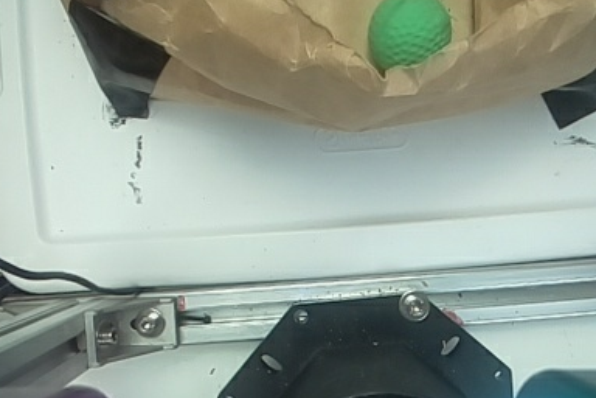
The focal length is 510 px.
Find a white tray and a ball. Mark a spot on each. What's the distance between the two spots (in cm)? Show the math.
White tray: pixel (373, 201), depth ≈ 28.5 cm
Ball: pixel (410, 27), depth ≈ 26.0 cm
Offset across the image ≈ 8.9 cm
Depth offset = 28.5 - 26.0 = 2.5 cm
Distance = sqrt(offset across the image^2 + depth offset^2) = sqrt(8.9^2 + 2.5^2) = 9.2 cm
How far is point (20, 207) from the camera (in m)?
0.297
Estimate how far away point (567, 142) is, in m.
0.278
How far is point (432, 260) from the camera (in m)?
0.283
